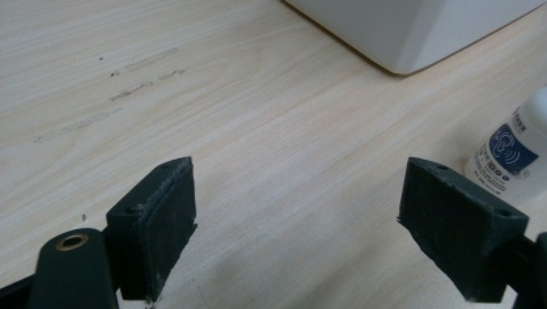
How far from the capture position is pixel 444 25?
0.533ft

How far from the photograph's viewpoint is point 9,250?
0.126m

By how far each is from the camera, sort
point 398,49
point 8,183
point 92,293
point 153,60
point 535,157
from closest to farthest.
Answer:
1. point 92,293
2. point 535,157
3. point 8,183
4. point 398,49
5. point 153,60

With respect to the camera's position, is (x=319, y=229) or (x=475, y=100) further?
(x=475, y=100)

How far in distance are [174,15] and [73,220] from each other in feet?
0.610

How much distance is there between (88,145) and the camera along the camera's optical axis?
0.160 meters

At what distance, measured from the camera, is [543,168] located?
4.35 inches

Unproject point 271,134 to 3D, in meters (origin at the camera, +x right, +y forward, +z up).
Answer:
(-0.001, 0.165, 0.012)

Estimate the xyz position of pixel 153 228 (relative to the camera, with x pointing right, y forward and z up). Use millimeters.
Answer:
(-29, 69, -18)

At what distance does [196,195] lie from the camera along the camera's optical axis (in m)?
0.142

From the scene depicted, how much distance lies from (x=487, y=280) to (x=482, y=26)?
7.89 inches

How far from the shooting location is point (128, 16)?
241 mm

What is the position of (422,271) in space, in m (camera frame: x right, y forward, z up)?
(0.064, 0.121, -0.050)

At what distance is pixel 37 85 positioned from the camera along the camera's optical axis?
7.49 inches

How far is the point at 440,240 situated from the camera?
79 mm

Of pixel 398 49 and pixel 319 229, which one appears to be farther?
pixel 398 49

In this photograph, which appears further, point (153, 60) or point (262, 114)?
point (153, 60)

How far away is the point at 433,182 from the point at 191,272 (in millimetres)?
99

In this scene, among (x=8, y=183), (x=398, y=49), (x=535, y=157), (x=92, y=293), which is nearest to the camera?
(x=92, y=293)

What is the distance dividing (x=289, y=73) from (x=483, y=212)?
0.499 feet

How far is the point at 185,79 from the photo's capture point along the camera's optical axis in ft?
0.634

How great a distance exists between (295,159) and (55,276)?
4.59 inches

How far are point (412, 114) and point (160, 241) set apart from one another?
0.524ft
